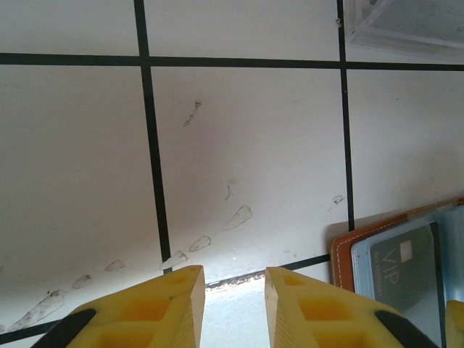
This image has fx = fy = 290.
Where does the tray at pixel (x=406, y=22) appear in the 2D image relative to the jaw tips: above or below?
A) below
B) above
B)
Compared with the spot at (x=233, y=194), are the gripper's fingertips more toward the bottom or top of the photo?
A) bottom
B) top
A)
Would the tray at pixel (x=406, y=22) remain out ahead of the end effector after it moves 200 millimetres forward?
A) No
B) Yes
A)
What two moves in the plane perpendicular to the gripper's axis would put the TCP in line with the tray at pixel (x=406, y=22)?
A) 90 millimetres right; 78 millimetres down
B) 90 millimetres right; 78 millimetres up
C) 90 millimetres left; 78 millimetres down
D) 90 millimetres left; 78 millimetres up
B)
